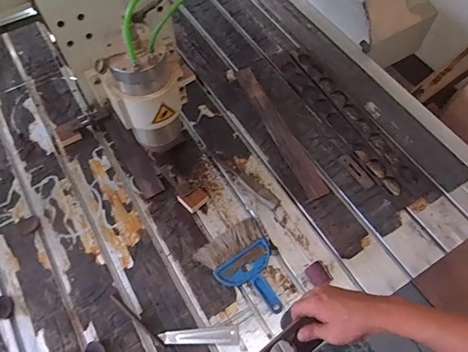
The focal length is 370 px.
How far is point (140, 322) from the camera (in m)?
0.685
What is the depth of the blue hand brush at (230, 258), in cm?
72.8
